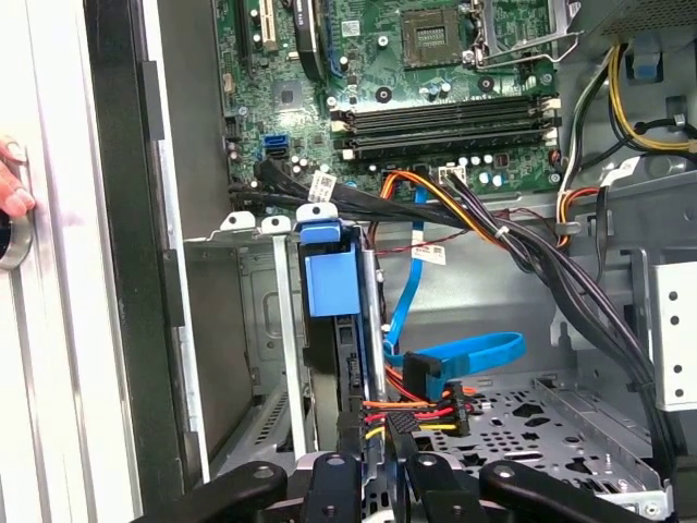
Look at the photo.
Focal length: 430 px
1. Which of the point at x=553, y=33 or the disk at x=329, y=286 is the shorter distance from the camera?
disk at x=329, y=286
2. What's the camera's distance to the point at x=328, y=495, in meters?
0.097
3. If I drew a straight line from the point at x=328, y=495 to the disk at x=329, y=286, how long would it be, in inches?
3.8
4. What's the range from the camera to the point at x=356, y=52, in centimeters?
31.9
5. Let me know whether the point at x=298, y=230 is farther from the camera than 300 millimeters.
no
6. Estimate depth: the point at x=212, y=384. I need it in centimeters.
24.4
